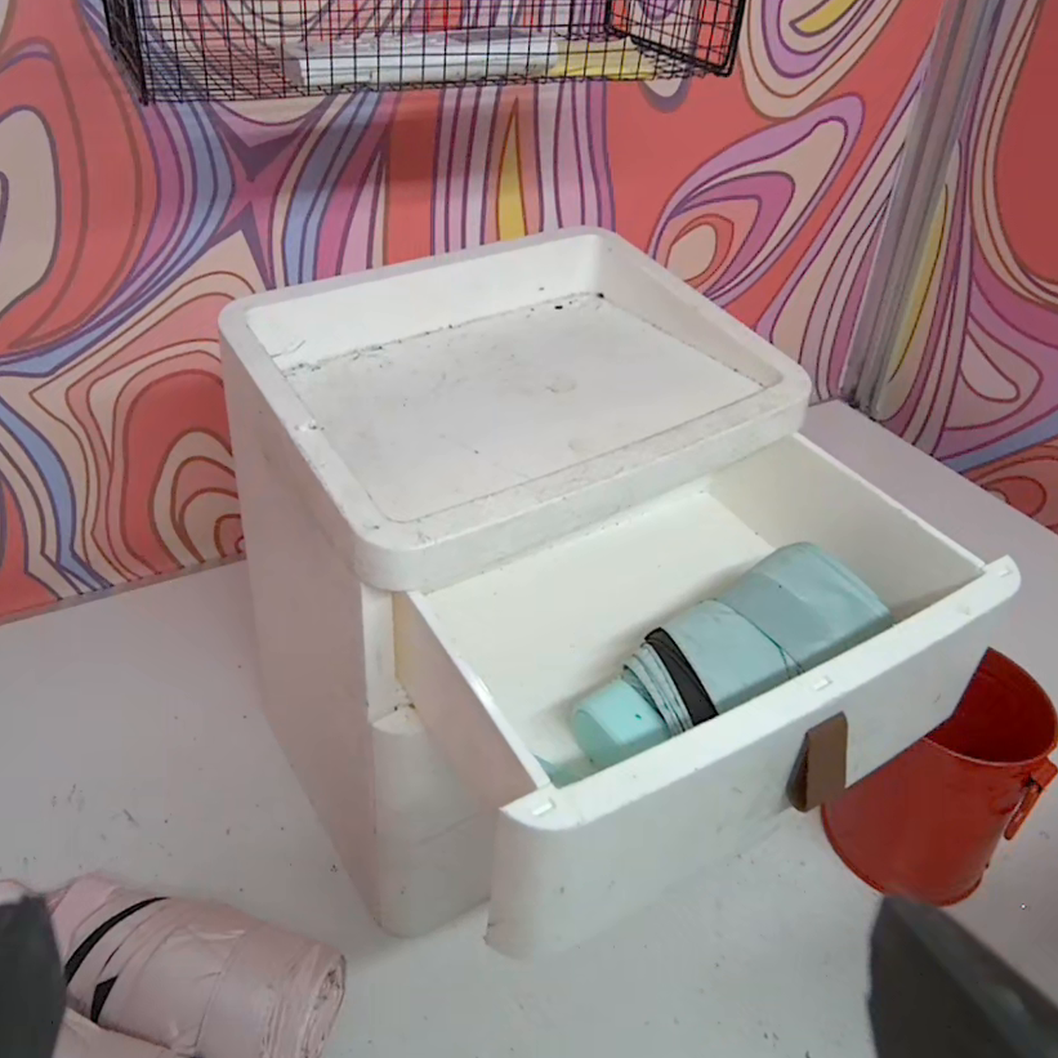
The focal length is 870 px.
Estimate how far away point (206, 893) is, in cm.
49.1
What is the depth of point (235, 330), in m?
0.442
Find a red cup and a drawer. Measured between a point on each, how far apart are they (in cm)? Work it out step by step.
Red cup: at (928, 813), depth: about 46.4 cm
Drawer: at (514, 642), depth: about 42.1 cm
Offset in the image plane: about 24.4 cm
Depth offset = 46.4 - 42.1 = 4.3 cm
Distance = sqrt(offset in the image plane^2 + depth offset^2) = sqrt(24.4^2 + 4.3^2) = 24.8 cm
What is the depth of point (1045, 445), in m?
0.849
